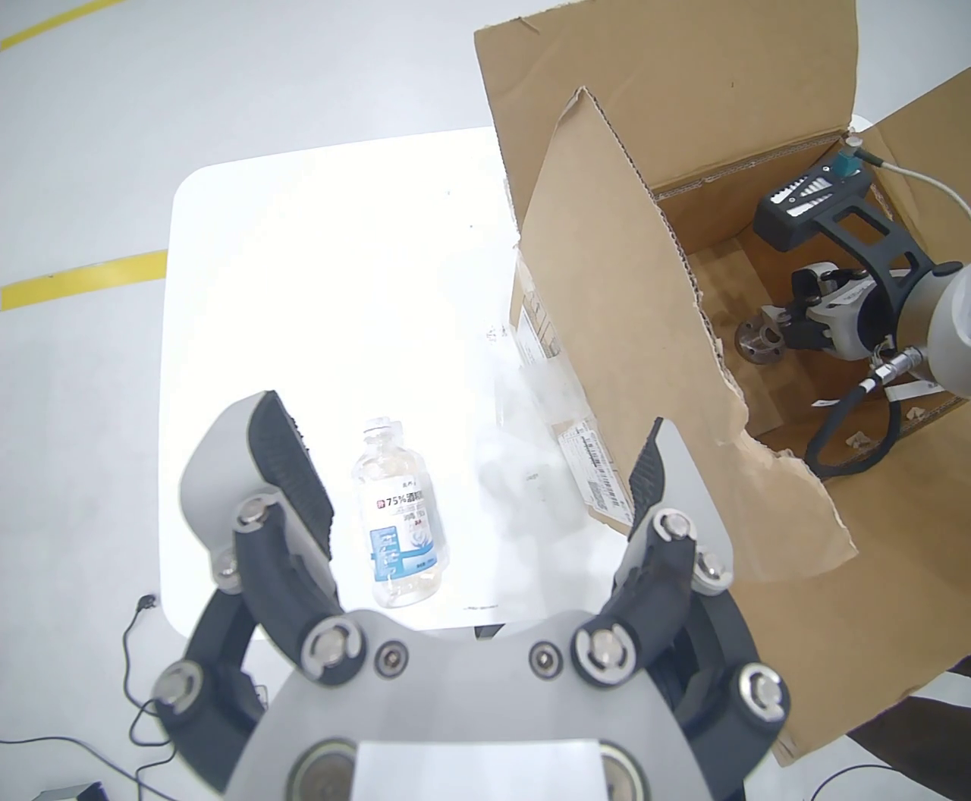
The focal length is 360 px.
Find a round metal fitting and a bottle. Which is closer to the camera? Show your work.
Round metal fitting: pixel (544, 654), depth ≈ 6.2 cm
Bottle: pixel (385, 476), depth ≈ 34.6 cm
Comparison: 6.2 < 34.6
Closer to the camera: round metal fitting
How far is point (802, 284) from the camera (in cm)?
32.8
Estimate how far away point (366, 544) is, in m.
0.340
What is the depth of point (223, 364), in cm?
43.0
